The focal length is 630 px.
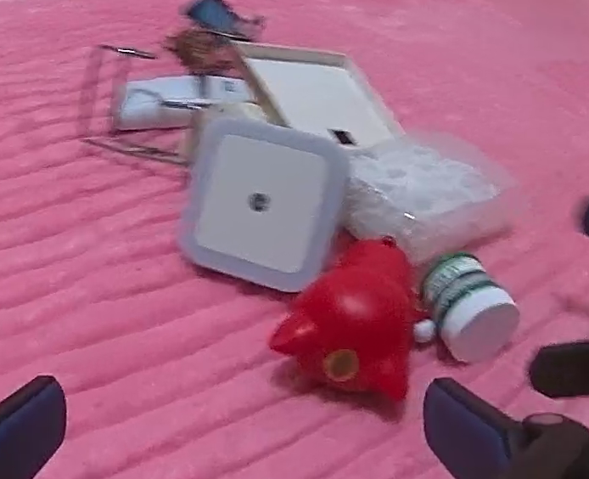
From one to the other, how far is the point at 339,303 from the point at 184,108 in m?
0.17

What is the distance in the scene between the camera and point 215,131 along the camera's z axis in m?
0.26

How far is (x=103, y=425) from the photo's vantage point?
0.20 metres

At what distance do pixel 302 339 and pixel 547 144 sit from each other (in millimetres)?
263

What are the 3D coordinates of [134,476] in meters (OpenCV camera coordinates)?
(-0.049, 0.075, 0.185)

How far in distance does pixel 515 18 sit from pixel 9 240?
0.53 m

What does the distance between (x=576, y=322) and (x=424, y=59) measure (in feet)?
0.86

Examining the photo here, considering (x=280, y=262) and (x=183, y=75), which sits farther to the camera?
(x=183, y=75)

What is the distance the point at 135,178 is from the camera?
0.998 feet

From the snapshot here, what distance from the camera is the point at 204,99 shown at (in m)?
0.34

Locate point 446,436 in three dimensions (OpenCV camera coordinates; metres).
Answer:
(0.034, 0.044, 0.133)

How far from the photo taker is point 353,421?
0.22 meters

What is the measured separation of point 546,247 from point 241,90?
18.8cm

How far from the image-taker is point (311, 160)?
9.83 inches

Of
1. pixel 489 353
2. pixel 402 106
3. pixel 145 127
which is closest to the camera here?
pixel 489 353

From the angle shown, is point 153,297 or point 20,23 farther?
point 20,23

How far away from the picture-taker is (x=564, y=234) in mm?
317

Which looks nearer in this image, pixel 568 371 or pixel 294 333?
pixel 568 371

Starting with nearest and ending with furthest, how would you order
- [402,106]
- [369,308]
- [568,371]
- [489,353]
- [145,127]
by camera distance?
[568,371]
[369,308]
[489,353]
[145,127]
[402,106]

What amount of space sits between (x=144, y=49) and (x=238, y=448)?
29.8 centimetres

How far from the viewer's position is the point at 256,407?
21.5 centimetres

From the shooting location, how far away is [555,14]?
0.63 metres

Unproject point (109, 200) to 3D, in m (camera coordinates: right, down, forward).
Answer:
(-0.086, -0.018, 0.287)
